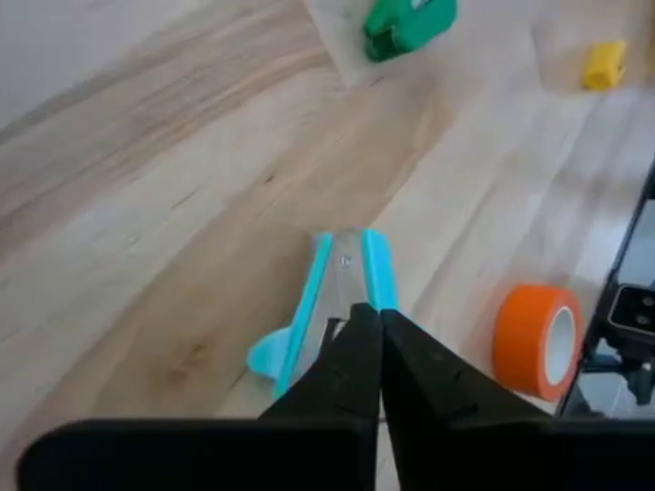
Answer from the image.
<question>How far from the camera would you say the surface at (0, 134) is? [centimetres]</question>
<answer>From where the picture was taken, the surface at (0, 134) is about 11.1 cm away.</answer>
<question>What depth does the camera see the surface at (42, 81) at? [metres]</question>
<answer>The distance from the camera to the surface at (42, 81) is 0.117 m.</answer>
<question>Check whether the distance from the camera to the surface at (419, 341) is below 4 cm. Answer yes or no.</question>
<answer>No</answer>
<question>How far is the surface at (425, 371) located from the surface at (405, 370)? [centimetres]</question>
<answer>Straight-line distance, the surface at (425, 371) to the surface at (405, 370): 0.5 cm.</answer>
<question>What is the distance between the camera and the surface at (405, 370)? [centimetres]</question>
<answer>The z-distance from the camera to the surface at (405, 370) is 7.6 cm.</answer>
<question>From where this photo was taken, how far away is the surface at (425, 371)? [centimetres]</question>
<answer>The camera is separated from the surface at (425, 371) by 7.2 cm.</answer>
